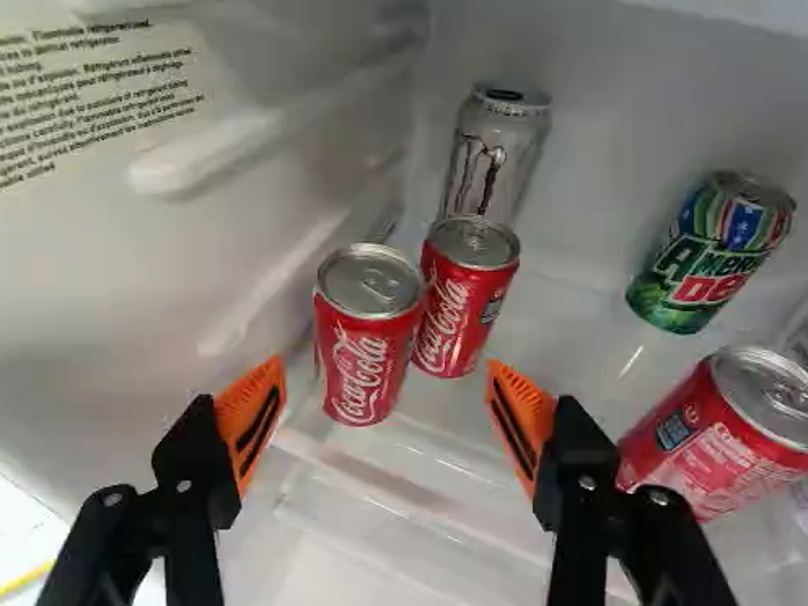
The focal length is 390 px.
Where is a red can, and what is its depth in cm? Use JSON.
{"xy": [365, 351], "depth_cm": 19.1}
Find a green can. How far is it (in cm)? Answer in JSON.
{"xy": [712, 256], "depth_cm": 27.8}
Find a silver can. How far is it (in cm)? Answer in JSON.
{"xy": [496, 163], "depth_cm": 27.0}
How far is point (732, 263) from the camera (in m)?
0.274
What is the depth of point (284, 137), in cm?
18.5
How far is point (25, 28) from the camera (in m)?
0.084
